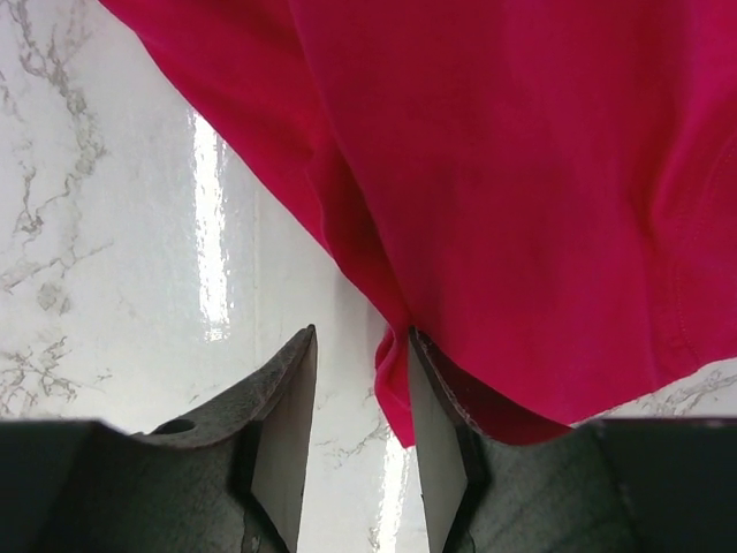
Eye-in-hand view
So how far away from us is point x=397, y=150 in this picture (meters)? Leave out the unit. 0.139
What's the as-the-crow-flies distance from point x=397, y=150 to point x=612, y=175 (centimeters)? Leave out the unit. 7.4
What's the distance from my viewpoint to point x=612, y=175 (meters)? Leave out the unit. 0.150
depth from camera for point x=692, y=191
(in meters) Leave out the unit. 0.149
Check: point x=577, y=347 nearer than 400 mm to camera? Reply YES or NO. YES
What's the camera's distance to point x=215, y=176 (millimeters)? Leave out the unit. 161
